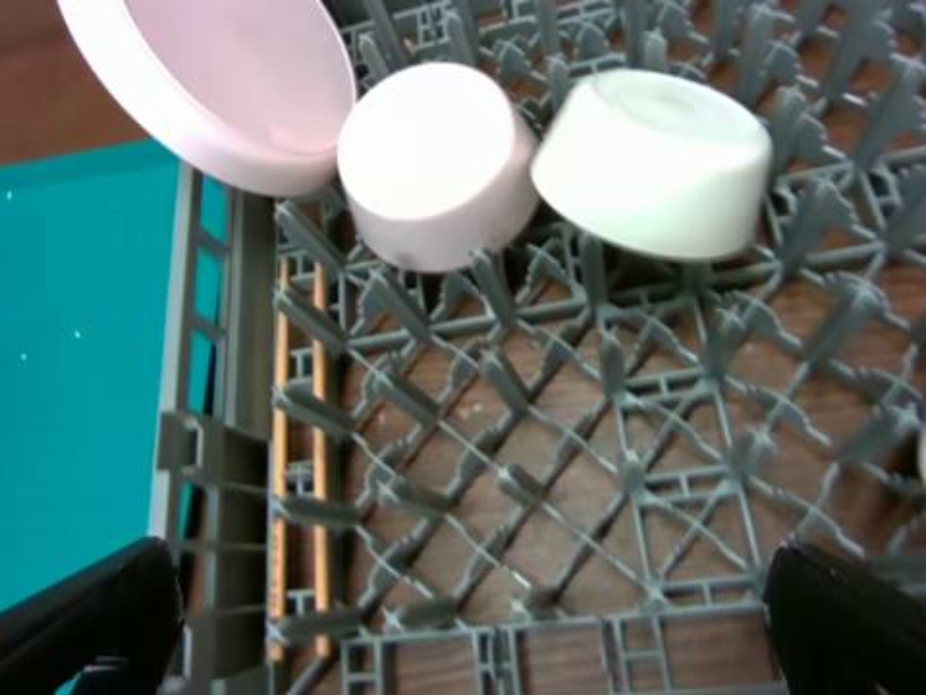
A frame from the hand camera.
- Camera-wise, the grey rack at (923,250) or the white cup at (653,163), which is closer?
- the white cup
- Can you measure the grey rack at (923,250) to the white cup at (653,163)? Use centimetres.
- about 17.6 centimetres
- Planning a pinch grasp on the white cup at (653,163): how wide is it? Use centimetres.
- about 10.4 centimetres
